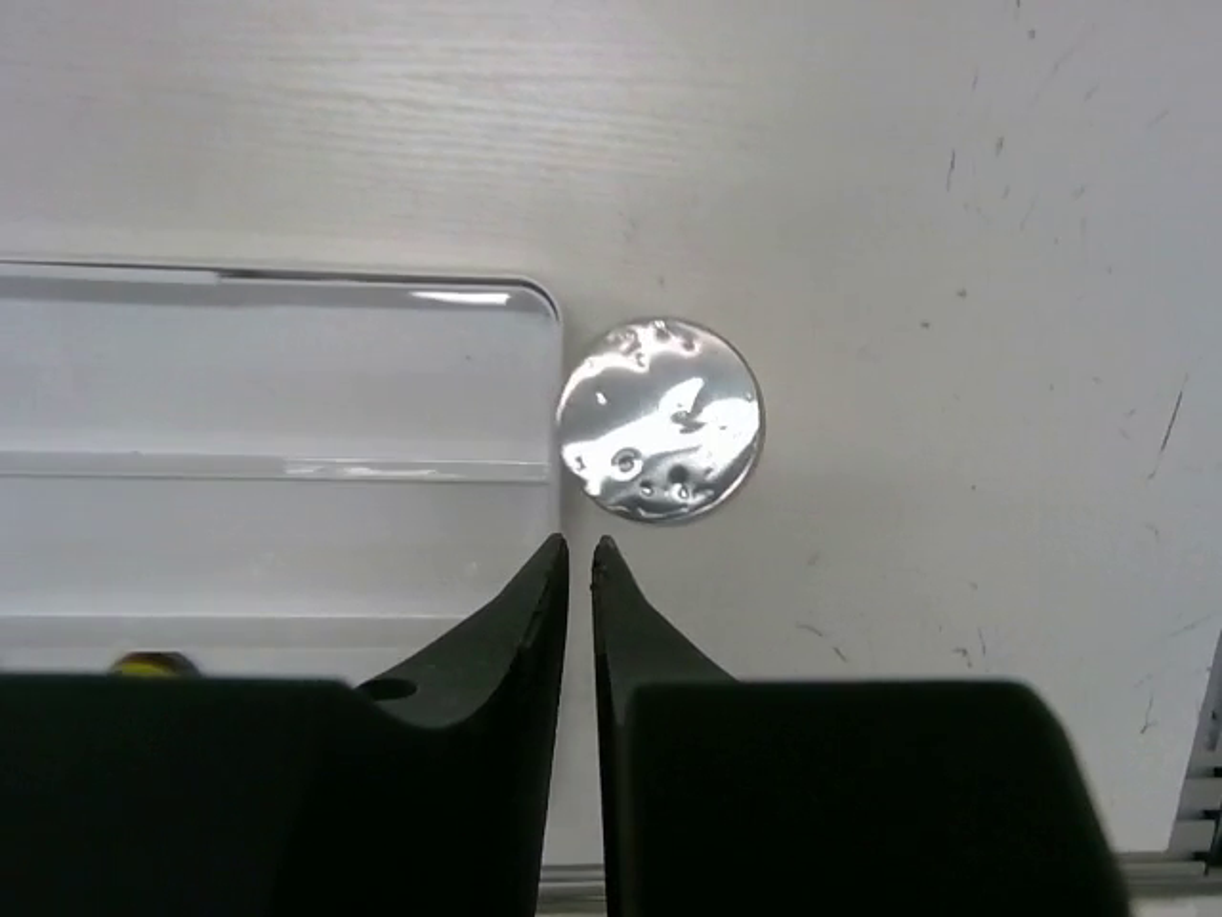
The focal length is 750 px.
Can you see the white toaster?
No.
Where in the image do you see the silver lid, and how far from the camera (in centimetres)?
(663,423), 35.5 cm
